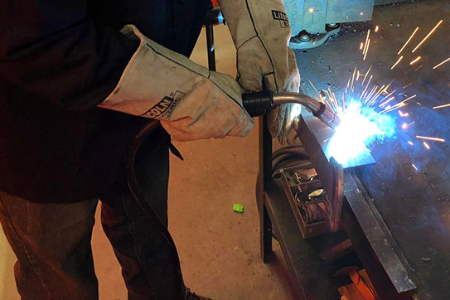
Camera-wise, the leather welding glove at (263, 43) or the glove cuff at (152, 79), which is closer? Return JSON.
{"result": "glove cuff"}
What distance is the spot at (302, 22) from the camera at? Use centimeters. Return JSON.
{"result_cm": 140.2}
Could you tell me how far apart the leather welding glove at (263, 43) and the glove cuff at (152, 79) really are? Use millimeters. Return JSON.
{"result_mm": 247}
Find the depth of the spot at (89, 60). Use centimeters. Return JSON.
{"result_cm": 96.3}
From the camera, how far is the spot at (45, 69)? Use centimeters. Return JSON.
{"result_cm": 95.3}
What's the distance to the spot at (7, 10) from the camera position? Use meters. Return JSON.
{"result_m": 0.909}
